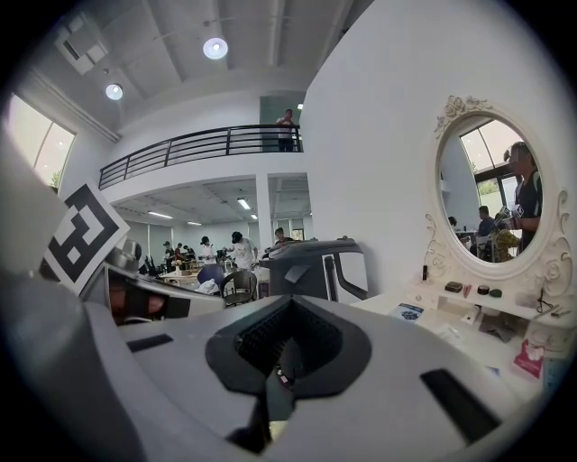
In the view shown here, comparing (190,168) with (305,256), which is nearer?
(305,256)

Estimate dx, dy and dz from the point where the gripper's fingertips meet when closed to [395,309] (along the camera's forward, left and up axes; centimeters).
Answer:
(36.0, -45.9, -28.9)

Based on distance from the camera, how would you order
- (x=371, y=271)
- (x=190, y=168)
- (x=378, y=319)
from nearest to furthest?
1. (x=378, y=319)
2. (x=371, y=271)
3. (x=190, y=168)

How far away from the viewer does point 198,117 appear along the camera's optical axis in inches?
98.93

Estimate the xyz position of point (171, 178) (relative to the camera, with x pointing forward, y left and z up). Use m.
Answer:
(2.116, 2.415, 1.061)

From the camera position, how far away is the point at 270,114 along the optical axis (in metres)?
3.10

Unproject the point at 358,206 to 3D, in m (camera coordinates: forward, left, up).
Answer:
(1.075, -0.557, 0.209)

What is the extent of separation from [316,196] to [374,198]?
4.244 feet

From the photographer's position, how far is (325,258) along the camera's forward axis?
76.4cm

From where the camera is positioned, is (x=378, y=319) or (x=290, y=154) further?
(x=290, y=154)

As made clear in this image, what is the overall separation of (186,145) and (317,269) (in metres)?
3.72

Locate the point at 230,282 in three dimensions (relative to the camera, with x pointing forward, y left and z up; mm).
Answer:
(1941, 958, -805)

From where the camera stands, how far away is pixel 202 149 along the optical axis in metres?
2.41

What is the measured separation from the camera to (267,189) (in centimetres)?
236.8

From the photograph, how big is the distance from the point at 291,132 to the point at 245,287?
10.778 feet

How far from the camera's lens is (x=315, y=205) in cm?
221.8

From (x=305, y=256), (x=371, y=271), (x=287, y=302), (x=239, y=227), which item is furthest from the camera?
(x=239, y=227)

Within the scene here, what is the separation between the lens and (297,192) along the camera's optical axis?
3981 mm

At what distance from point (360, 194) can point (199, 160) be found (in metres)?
2.86

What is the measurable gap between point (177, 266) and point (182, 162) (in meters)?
2.40

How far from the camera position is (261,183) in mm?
2358

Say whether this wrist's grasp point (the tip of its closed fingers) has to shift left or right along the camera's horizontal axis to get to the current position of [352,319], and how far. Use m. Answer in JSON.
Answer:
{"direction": "right", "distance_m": 0.043}

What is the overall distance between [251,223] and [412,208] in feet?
17.93

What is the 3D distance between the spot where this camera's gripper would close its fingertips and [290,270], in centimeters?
64.2

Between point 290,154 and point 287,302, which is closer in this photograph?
point 287,302

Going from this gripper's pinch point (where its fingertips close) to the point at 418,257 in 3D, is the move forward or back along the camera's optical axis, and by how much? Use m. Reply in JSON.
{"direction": "forward", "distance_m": 0.444}

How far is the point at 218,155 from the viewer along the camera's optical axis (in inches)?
93.34
